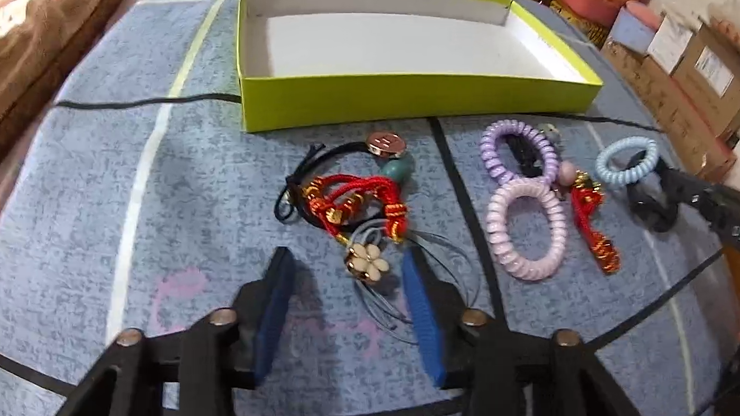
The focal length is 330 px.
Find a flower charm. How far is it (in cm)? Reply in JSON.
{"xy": [365, 261], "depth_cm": 11.5}
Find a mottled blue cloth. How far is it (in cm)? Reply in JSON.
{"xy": [206, 233], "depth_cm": 12.7}
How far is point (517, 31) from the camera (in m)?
0.293
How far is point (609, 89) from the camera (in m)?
0.271
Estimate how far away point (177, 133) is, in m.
0.156
